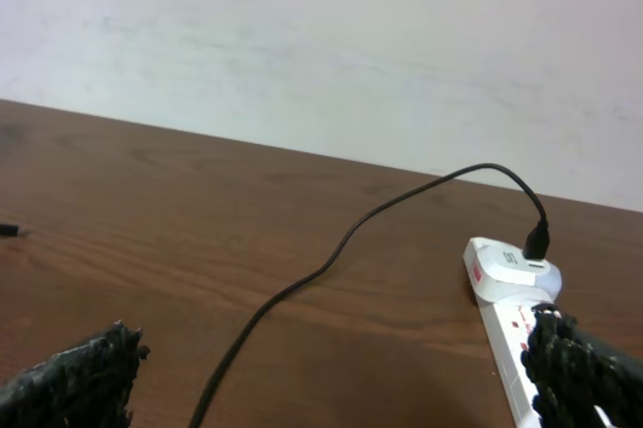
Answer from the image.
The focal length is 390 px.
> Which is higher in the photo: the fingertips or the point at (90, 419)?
The fingertips are higher in the photo.
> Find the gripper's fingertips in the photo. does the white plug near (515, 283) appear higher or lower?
In the photo, the white plug near (515, 283) appears higher than the gripper's fingertips.
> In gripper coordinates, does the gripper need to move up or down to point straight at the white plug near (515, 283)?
It's down in the gripper's frame.
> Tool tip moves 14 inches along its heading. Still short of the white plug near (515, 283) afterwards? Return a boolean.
false
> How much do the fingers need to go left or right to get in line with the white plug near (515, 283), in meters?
About 0.15 meters right, I think.
